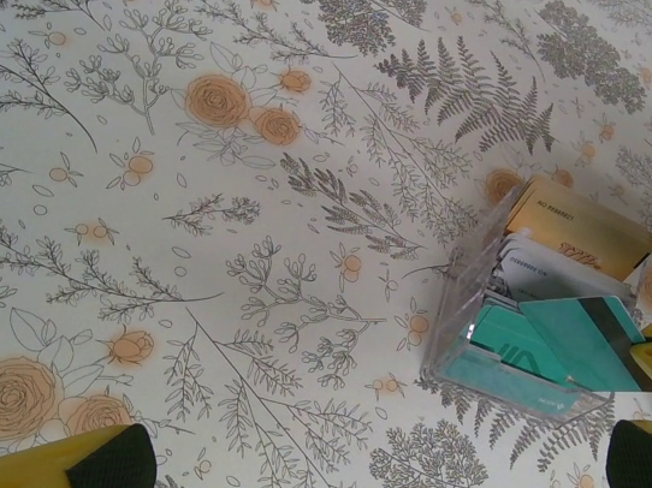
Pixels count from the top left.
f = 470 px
How much approach distance remains between the fingertips and the teal credit card at [590, 332]?
Answer:
0.137 meters more.
how far left or right do the fingers have to go to be in line with the teal credit card at [590, 332]
Answer:
Looks like 0.112 meters to the right.
